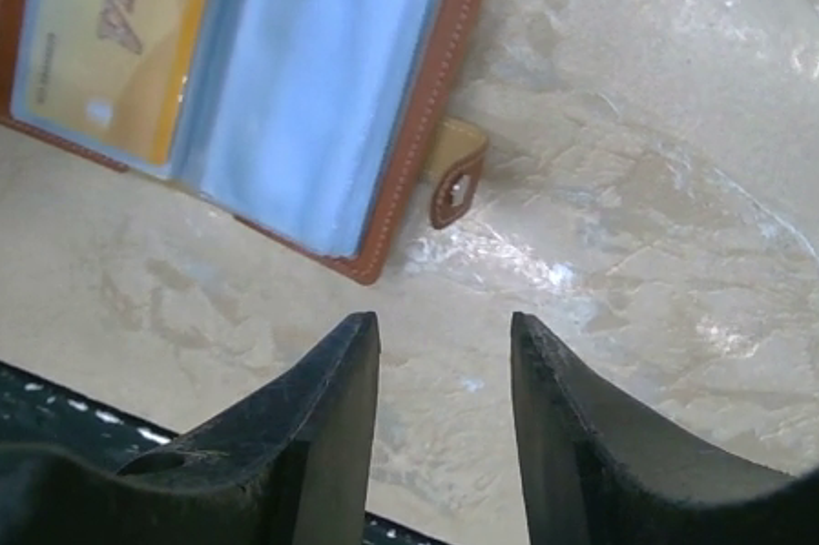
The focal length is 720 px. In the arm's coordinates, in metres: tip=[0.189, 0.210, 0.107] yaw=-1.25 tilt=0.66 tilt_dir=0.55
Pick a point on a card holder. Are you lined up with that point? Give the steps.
Card holder: pixel (201, 37)
Where the gripper would land, going straight down: (496, 230)
Gap right in the image ≈ -0.092 m
Gap up in the image ≈ 0.064 m
Image right, in the arm's axes = (cos(yaw), sin(yaw)) = (cos(-1.25), sin(-1.25)) = (0.315, -0.949)
Image up, in the arm's axes = (-sin(yaw), cos(yaw)) = (0.949, 0.315)
Move = gap right × image right + gap up × image up = -0.092 × (0.315, -0.949) + 0.064 × (0.949, 0.315) = (0.032, 0.107) m
Goal = tip + move = (0.189, 0.210) + (0.032, 0.107) = (0.221, 0.317) m
Distance to move = √(0.032² + 0.107²) = 0.112 m
Lined up (within 0.02 m)? 0.112 ≥ 0.02, so no
